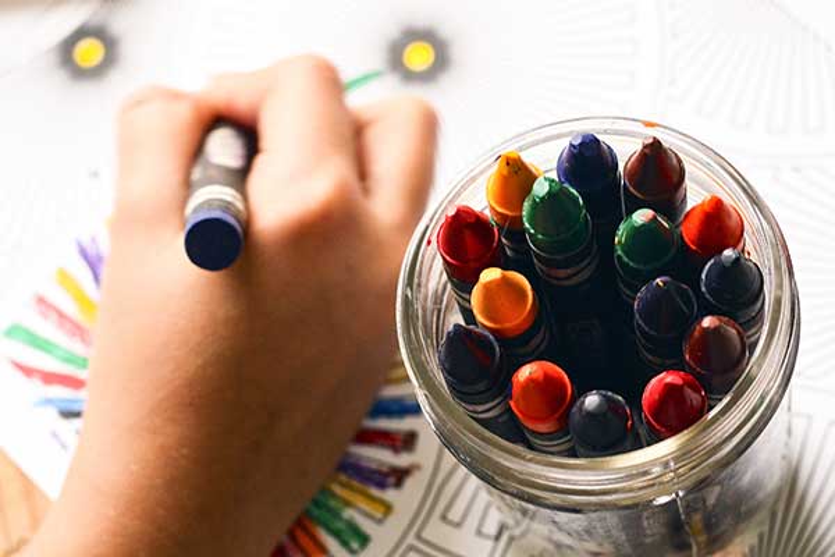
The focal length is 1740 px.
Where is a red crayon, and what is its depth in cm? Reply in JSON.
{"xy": [468, 252], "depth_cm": 33.5}
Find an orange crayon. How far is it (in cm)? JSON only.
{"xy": [510, 206], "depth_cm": 33.5}
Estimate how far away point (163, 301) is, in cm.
40.8
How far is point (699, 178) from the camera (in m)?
0.355
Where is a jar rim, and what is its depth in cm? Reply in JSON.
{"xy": [650, 458], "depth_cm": 31.9}
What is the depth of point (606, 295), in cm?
34.8
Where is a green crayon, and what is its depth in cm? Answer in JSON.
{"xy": [645, 251], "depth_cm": 32.6}
